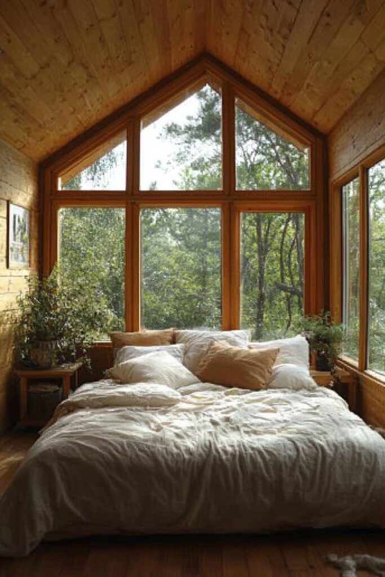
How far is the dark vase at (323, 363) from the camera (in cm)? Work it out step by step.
Edge pixels: (324, 353), (324, 371)
Real span: about 15.9 cm
Span in pixels = 371 - 353 = 18 px
Focal length: about 550 px
Distance = focal length * real span / span in pixels = 550 * 15.9 / 18 = 485.8 cm
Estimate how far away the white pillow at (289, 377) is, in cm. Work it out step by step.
Edge pixels: (268, 384), (316, 386)
Real span: about 36.3 cm
Span in pixels = sqrt((316 - 268)^2 + (386 - 384)^2) = 48 px
Distance = focal length * real span / span in pixels = 550 * 36.3 / 48 = 415.9 cm
